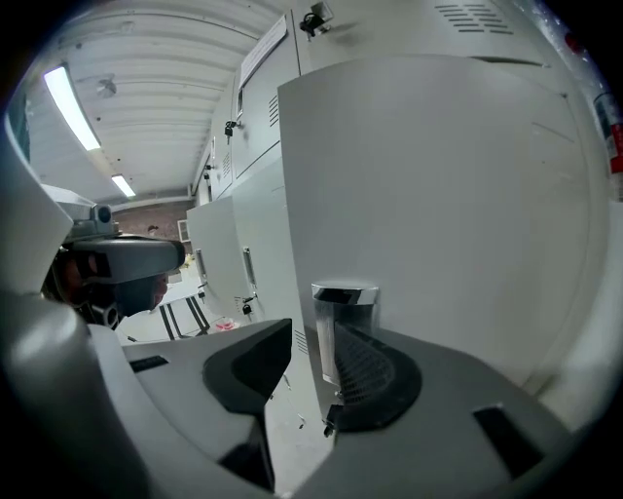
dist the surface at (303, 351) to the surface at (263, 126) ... 46.1 cm.
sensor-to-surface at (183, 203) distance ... 319.1 cm.
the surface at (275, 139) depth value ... 20.7 cm.
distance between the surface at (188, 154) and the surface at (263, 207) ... 325.0 cm.
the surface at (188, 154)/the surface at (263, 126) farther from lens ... The surface at (188, 154).
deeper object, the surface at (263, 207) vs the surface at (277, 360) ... The surface at (263, 207).
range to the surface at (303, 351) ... 27.8 cm.
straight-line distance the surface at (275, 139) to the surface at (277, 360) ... 28.5 cm.
